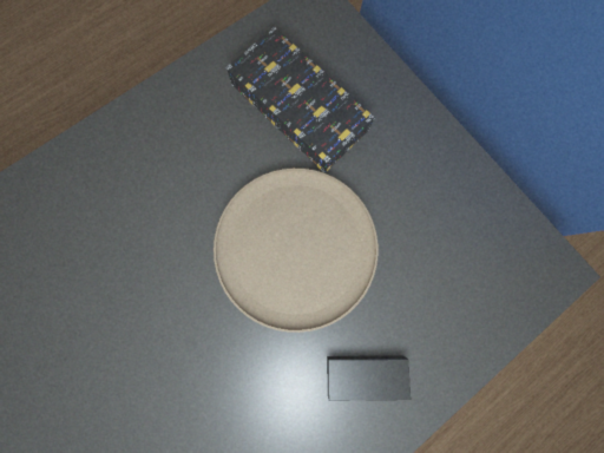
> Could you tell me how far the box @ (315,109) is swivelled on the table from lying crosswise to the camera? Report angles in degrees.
45
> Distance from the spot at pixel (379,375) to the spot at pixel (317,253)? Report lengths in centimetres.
19.0
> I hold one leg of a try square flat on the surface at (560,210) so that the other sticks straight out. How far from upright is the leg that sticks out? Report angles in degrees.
90
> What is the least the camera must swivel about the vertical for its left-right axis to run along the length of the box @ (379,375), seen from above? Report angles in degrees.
0
